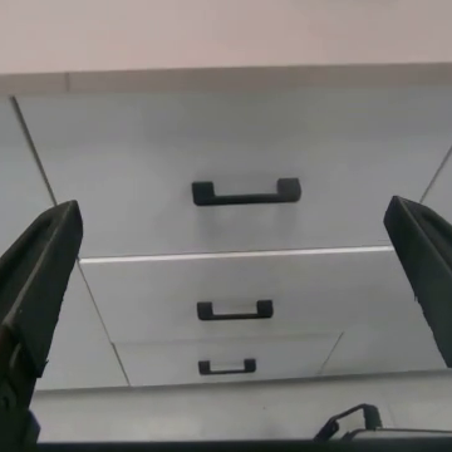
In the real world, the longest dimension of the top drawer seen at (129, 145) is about 0.344 m.
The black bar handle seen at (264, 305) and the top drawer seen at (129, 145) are 0.308 m apart.
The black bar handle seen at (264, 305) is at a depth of 0.543 m.
